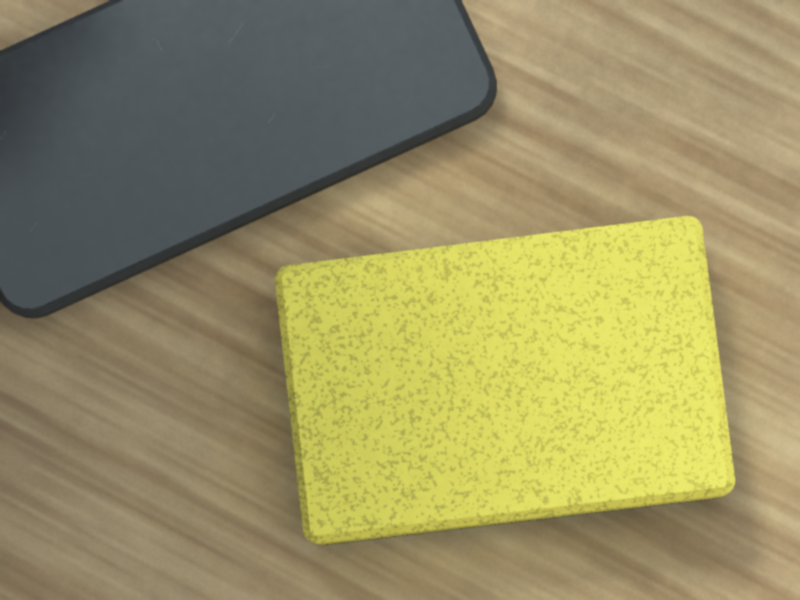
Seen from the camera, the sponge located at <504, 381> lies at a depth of 732 millimetres.
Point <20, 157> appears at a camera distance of 762 millimetres.
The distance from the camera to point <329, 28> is 761 millimetres.
